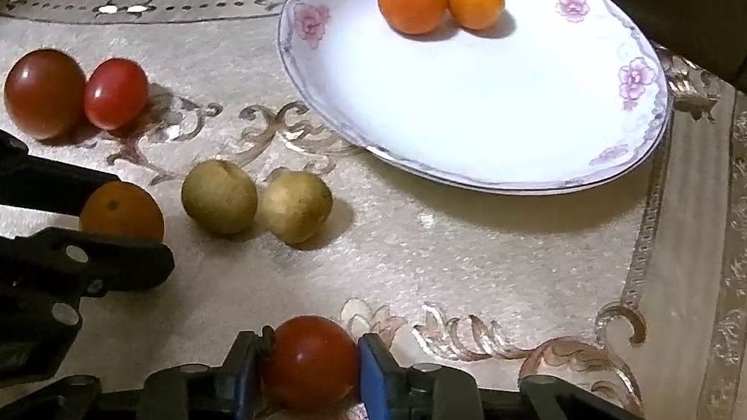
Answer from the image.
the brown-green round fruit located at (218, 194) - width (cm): 2.9
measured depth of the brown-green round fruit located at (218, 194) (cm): 18.5
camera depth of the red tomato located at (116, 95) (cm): 21.4
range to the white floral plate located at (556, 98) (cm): 22.5
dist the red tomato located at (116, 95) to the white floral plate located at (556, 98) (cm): 20.2
